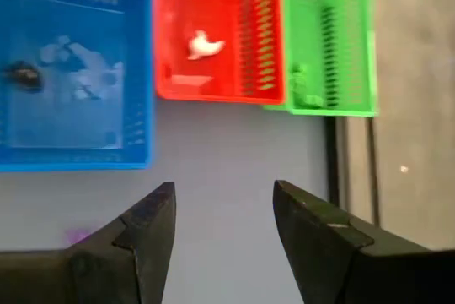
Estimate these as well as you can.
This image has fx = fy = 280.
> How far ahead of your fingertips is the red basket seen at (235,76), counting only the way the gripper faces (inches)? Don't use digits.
Eight inches.
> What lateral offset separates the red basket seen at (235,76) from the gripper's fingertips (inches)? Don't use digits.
One inch to the right.
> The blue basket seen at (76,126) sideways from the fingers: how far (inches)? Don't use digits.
Four inches to the left.
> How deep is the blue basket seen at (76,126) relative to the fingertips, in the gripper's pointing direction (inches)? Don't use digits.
Five inches.
